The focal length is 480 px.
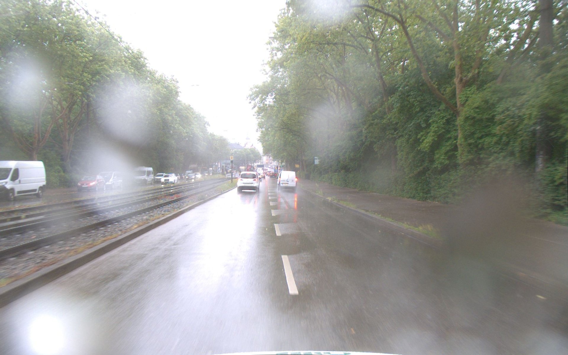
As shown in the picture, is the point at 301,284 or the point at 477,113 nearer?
the point at 301,284

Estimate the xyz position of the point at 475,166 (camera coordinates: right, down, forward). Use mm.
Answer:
(7203, -298, 18392)

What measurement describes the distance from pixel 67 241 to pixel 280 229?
5484 millimetres

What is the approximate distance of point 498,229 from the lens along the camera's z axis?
12.3 meters

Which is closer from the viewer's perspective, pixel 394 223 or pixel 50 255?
pixel 50 255

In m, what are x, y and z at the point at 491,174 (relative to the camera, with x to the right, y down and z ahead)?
(7.36, 0.01, 17.29)

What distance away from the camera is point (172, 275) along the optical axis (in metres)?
7.30

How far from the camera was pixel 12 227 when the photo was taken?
12447 mm

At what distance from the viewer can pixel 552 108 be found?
47.3 feet

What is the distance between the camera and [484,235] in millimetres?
11086

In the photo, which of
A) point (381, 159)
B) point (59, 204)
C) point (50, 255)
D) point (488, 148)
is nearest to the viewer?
point (50, 255)

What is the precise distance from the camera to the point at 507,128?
49.7 ft

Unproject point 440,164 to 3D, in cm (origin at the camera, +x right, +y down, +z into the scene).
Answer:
(685, -46, 2162)

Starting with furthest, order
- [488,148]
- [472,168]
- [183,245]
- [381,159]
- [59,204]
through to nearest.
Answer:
[381,159]
[59,204]
[472,168]
[488,148]
[183,245]

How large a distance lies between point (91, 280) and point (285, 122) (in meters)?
61.5

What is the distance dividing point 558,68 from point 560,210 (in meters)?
3.92

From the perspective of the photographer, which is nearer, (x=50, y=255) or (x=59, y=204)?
(x=50, y=255)

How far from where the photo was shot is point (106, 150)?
63841 millimetres

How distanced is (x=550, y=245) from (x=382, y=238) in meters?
3.88

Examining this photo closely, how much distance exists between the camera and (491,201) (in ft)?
57.5

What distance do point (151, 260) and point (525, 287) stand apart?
6.03 meters

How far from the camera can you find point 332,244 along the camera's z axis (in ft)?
35.0

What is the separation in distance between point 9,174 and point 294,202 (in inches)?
871
